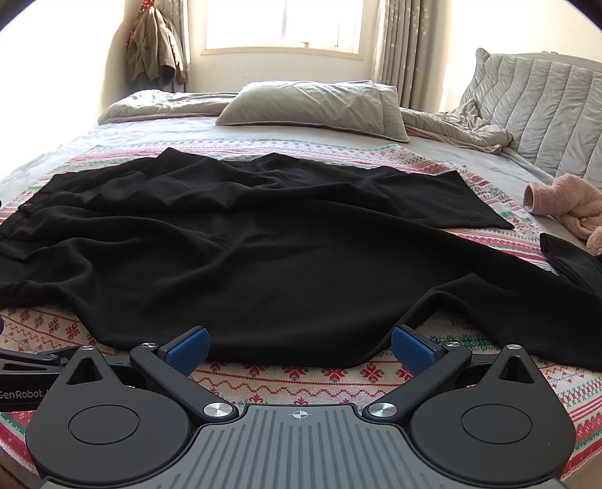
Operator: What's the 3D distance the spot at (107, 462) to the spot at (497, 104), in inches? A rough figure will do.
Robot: Looks like 67 inches.
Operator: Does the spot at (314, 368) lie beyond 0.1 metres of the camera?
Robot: yes
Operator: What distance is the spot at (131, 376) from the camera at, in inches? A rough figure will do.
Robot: Close to 3 inches.
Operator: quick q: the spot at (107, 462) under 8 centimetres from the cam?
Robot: yes
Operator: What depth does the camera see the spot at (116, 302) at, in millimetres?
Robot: Somewhere near 204 millimetres.
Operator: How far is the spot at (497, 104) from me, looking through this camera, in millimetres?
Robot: Depth: 1031 millimetres.
